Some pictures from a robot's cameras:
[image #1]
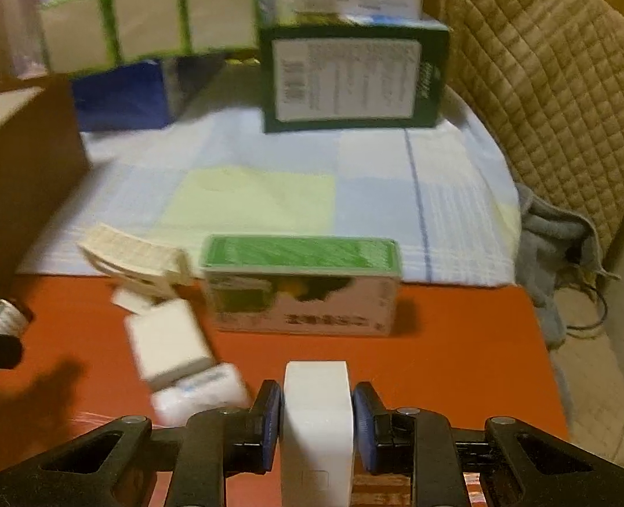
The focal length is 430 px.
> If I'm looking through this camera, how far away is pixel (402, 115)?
It's roughly 47.1 centimeters from the lens.
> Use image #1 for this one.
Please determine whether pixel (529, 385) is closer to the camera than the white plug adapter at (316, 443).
No
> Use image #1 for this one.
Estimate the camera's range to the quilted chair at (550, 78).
Somewhere near 55.0 centimeters.
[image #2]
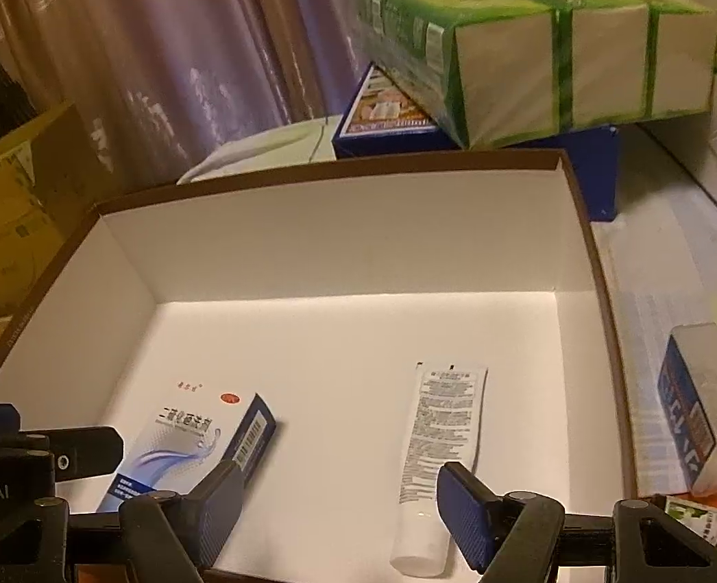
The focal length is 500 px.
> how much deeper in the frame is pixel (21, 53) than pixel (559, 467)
Roughly 108.6 centimeters.
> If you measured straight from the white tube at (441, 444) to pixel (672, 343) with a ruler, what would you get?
14.5 centimeters or so.
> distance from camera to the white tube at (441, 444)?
Roughly 27.8 centimeters.
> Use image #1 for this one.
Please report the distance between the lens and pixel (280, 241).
It's about 25.8 centimeters away.
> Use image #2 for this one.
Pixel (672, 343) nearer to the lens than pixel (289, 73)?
Yes
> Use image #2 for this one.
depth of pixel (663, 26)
Depth: 29.3 centimeters.
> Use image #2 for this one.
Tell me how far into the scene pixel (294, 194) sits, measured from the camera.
It's roughly 33.3 centimeters from the lens.
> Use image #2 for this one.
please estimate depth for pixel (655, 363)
29.3 centimeters or so.
